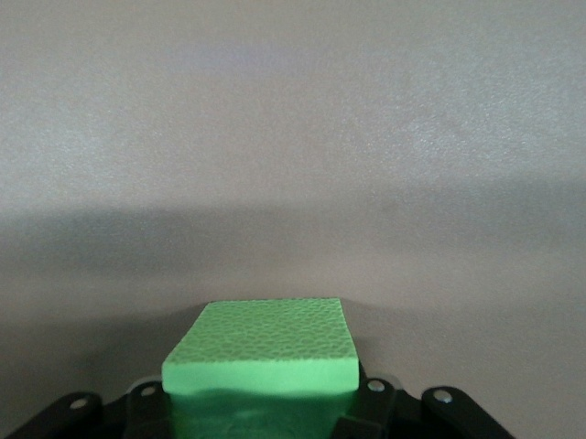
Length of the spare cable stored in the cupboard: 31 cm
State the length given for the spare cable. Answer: 31 cm
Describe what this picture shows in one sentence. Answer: A green block with a textured top sits between the black fingers of a gripper, in front of a plain greyish surface with soft shadows across it.
What is the distance between the camera and the spot at pixel x=333, y=16, in inches? Answer: Estimated at 5.9 in.
I want to know how far the green block near x=262, y=352 is from the camera. (Unit: inches) Answer: Depth: 4.3 in.
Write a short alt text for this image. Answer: Green textured block at a black gripper against a plain grey surface.
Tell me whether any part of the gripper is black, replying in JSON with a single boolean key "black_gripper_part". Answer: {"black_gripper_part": true}
